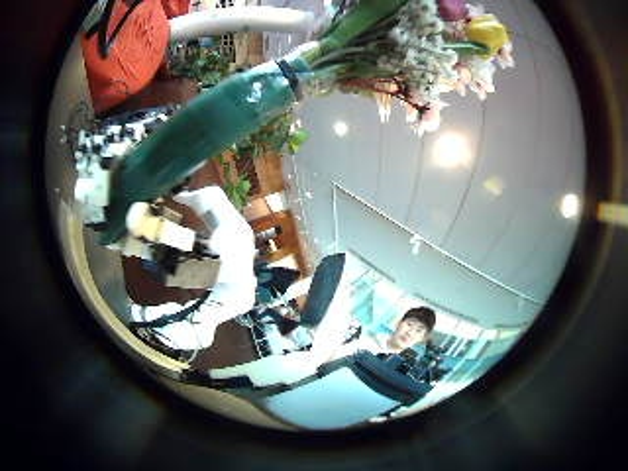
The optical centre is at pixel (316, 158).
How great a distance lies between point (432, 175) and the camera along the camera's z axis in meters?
1.30

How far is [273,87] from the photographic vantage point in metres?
0.08

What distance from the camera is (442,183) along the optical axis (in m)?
1.20

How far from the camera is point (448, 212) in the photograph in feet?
3.78

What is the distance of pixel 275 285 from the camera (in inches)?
72.62

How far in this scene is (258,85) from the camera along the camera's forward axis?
0.250ft

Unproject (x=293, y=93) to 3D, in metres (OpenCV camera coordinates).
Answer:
(-0.014, -0.041, 0.086)

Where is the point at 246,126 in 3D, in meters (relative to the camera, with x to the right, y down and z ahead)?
(-0.043, -0.020, 0.085)

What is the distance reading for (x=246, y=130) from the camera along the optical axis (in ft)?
0.29

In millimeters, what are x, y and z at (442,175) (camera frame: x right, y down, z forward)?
(1257, 161, 1191)

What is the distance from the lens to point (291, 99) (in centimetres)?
8.8

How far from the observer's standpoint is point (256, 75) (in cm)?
7.7

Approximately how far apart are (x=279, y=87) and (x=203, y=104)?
0.152 ft
